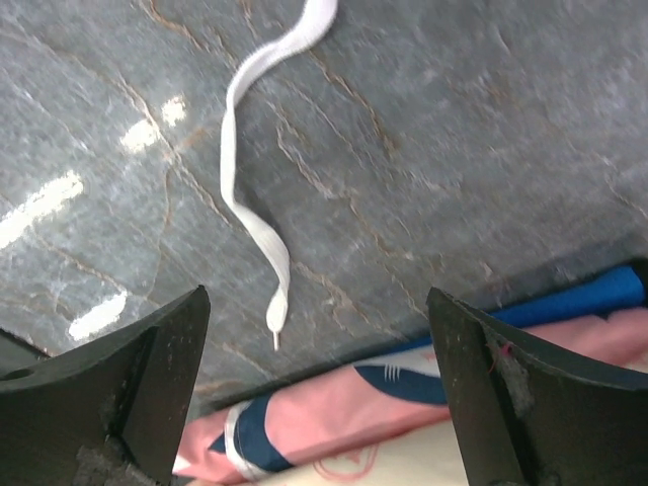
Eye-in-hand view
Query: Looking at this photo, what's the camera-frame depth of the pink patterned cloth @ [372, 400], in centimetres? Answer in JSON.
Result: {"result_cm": 20.1}
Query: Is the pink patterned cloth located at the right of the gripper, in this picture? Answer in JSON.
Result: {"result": true}
